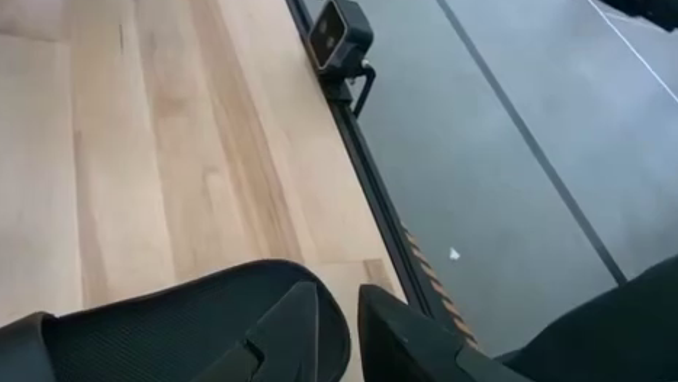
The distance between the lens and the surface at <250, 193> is 12 inches.
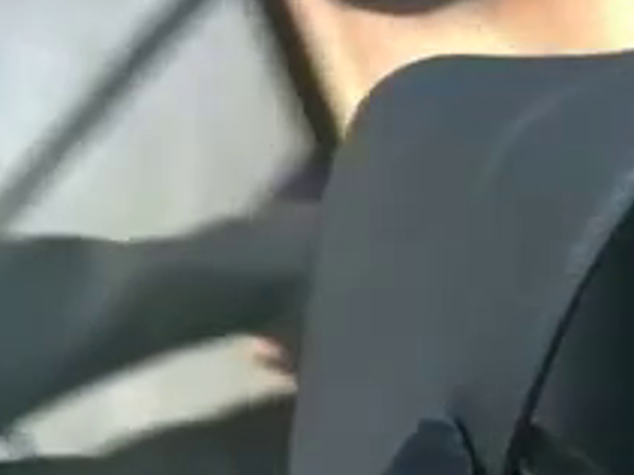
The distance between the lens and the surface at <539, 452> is 4 inches.
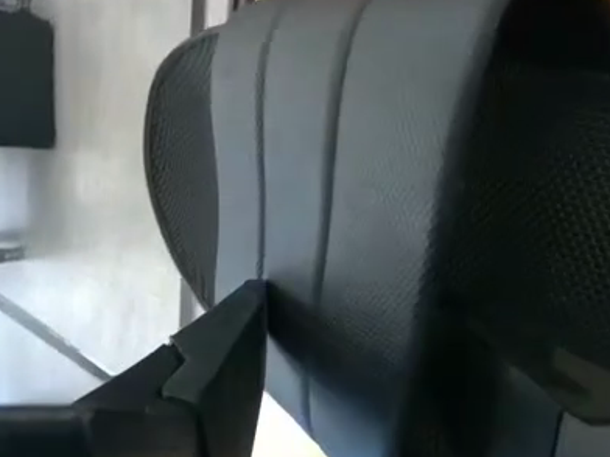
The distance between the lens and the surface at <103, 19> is 83 inches.
